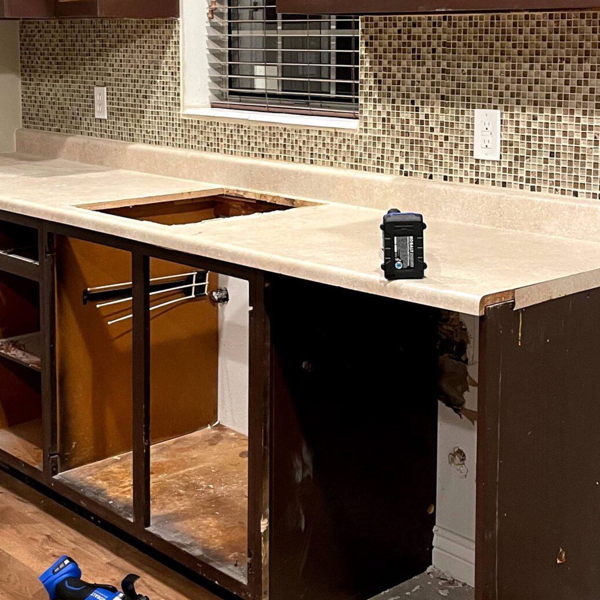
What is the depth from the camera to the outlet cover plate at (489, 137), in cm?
277.1
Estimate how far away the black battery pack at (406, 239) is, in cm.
211.1
